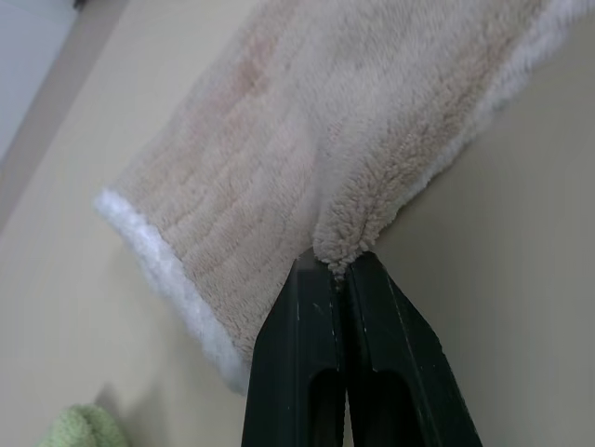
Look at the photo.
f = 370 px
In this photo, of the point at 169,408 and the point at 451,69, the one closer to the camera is the point at 451,69.
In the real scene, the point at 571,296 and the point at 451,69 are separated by 5.4 centimetres, point to point.
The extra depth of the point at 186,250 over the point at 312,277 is 5.0 centimetres.
